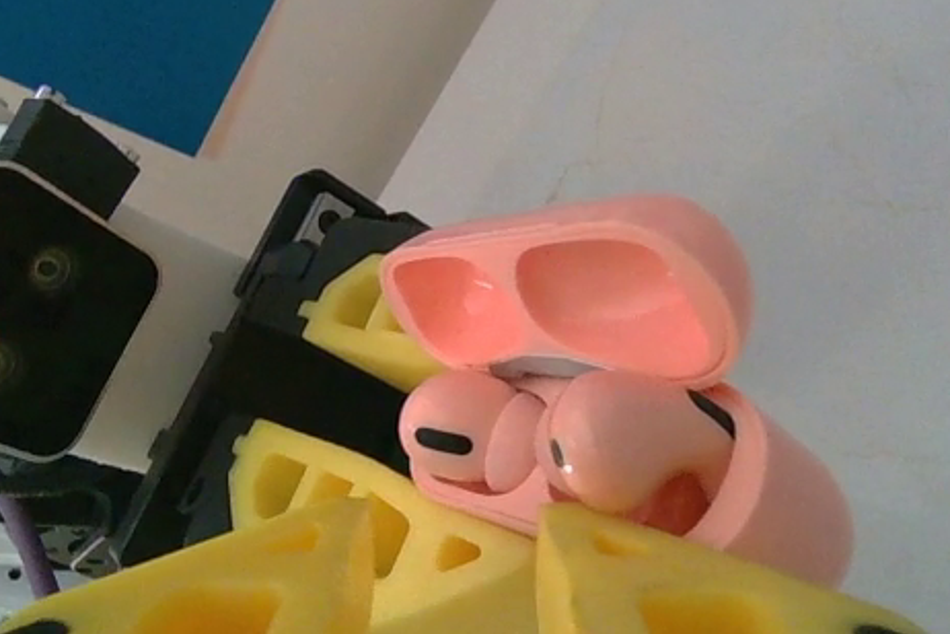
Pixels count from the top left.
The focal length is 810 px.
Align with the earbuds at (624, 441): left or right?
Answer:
right
